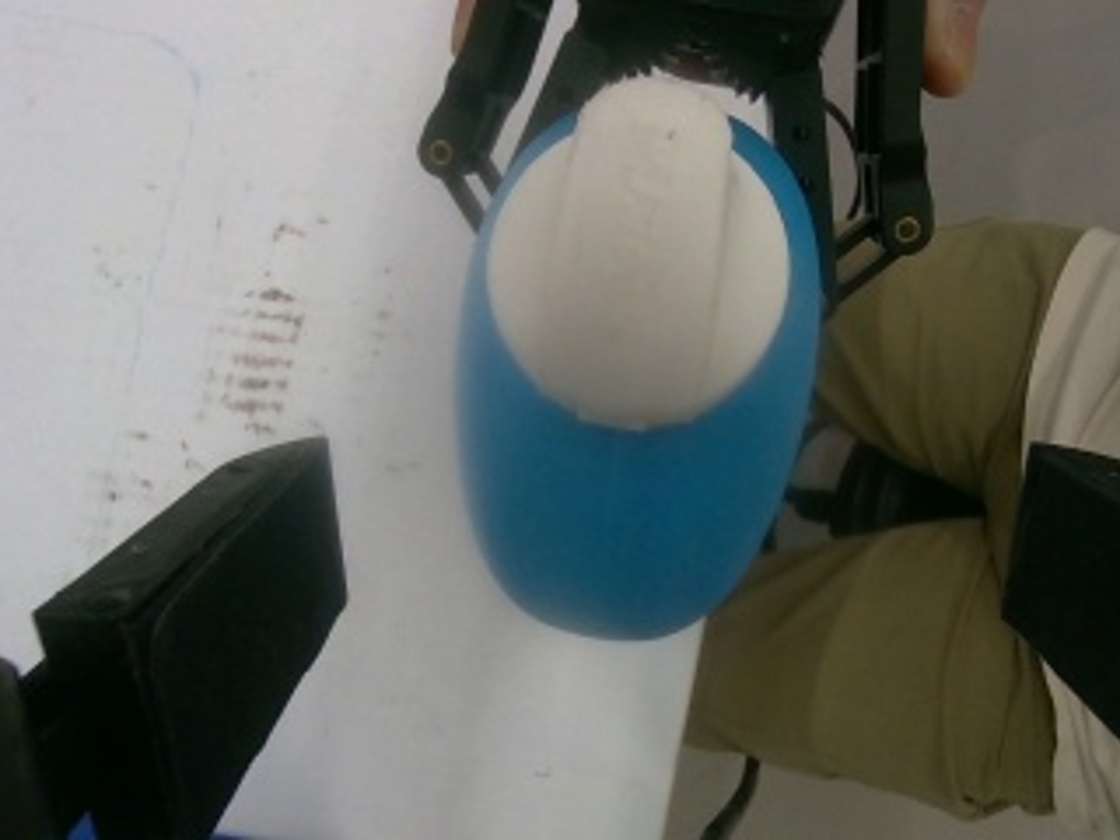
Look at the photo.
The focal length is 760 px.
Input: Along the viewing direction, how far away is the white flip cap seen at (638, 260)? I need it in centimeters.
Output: 7.7
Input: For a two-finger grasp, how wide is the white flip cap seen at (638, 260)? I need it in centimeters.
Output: 3.4
